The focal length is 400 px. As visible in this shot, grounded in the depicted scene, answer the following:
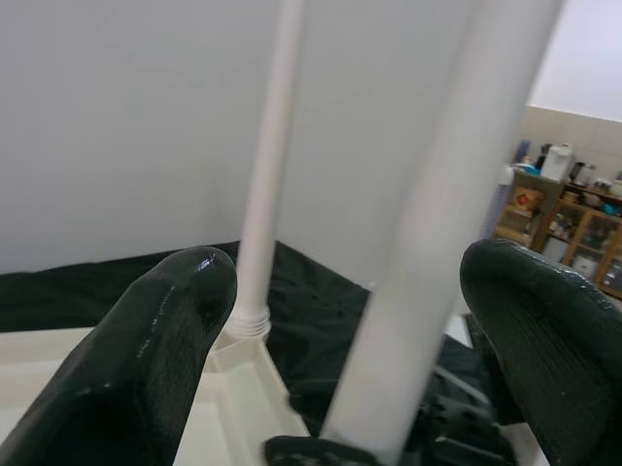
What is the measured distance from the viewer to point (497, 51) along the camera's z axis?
161mm

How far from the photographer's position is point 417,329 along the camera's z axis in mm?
186

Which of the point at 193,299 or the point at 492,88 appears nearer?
the point at 193,299

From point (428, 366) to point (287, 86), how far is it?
271 mm

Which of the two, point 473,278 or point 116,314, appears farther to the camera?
point 473,278

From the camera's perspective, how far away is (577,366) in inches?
2.49

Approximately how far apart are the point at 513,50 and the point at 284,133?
0.242 m

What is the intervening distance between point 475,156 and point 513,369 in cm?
11.1

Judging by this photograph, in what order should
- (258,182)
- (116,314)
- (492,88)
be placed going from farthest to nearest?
(258,182)
(492,88)
(116,314)

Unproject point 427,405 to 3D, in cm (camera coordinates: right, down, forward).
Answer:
(5.4, 8.3, 18.8)

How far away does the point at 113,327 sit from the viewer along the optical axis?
6.2cm

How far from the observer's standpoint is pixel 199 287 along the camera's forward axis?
0.260ft

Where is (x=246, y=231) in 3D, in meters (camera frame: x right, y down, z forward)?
(-0.068, -0.001, 0.404)

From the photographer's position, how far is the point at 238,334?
1.393ft

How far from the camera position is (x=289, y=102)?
0.366 meters

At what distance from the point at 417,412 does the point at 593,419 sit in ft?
0.441

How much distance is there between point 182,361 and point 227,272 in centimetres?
2.6

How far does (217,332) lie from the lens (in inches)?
3.59

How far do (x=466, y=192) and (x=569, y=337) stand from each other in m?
0.117

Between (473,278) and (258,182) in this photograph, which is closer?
(473,278)

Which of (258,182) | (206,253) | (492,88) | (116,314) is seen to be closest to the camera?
(116,314)

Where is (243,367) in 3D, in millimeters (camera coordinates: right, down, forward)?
(-78, 151, 439)

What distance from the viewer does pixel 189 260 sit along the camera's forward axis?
0.273ft
